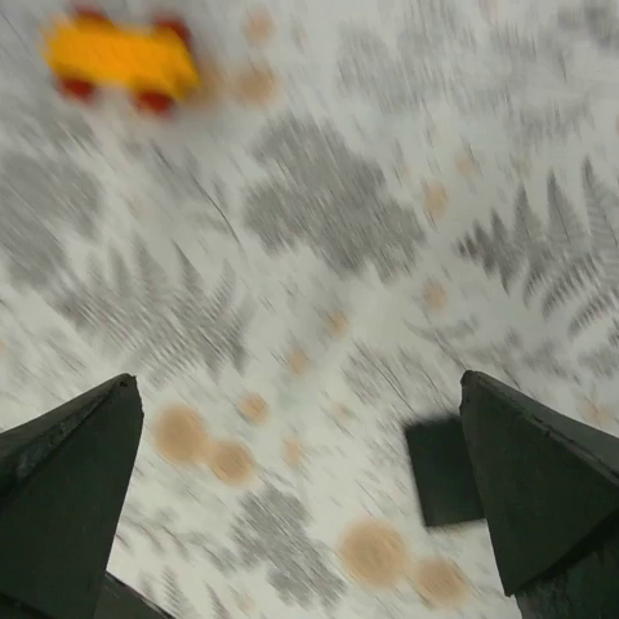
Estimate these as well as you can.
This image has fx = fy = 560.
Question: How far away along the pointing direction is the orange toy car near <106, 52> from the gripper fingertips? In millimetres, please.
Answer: 284 millimetres.

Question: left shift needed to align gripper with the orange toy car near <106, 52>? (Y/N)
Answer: Y.

